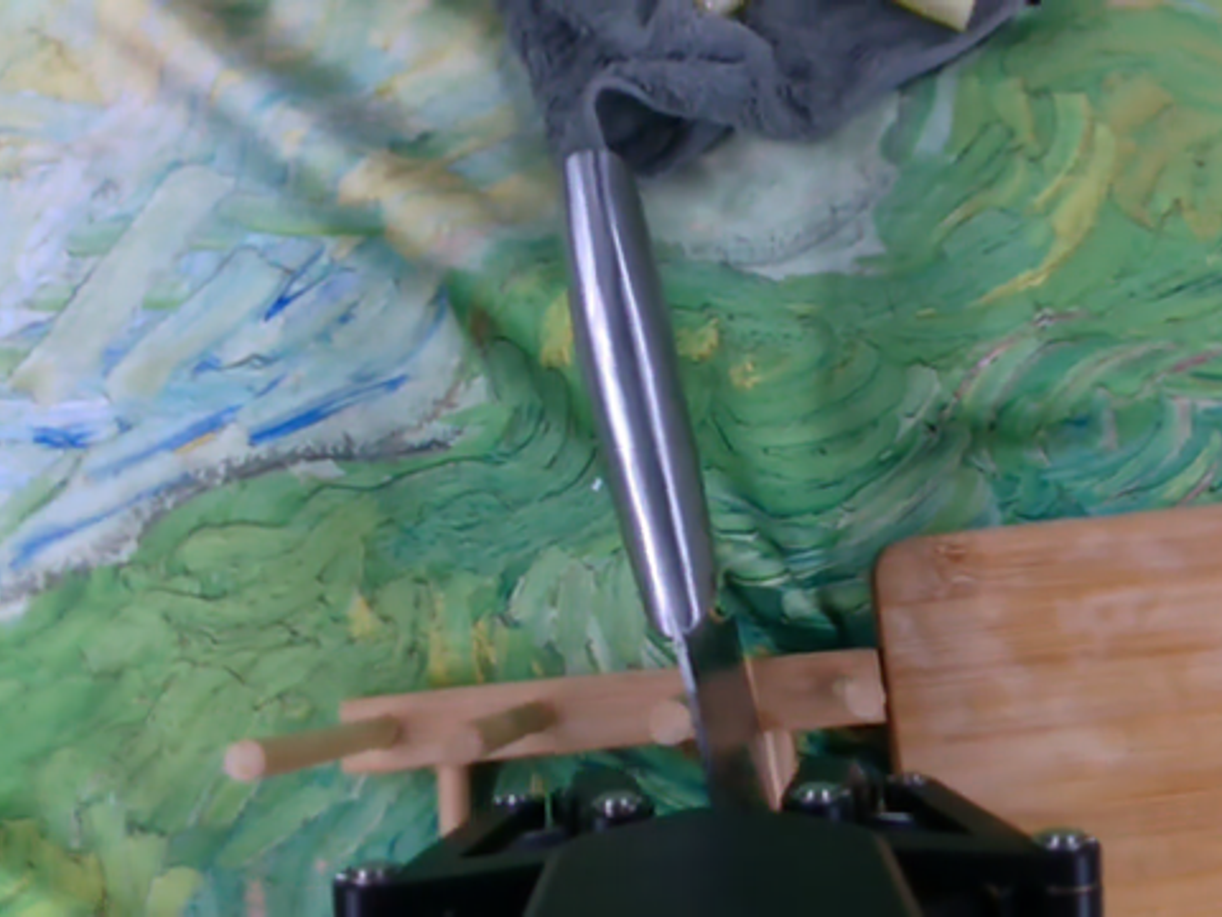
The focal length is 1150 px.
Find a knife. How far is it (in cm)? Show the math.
Location: (619, 309)
Edge pixels: (611, 492), (698, 473)
Size in the image = √((698 − 611)² + (492 − 473)²) = 89 px
Actual size ≈ 2.1 cm
Distance from the camera = focal length × actual size ÷ size in the image = 1150 × 2.1 ÷ 89 = 27.1 cm
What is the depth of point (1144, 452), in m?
0.356
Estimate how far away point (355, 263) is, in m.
0.368
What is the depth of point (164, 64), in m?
0.374
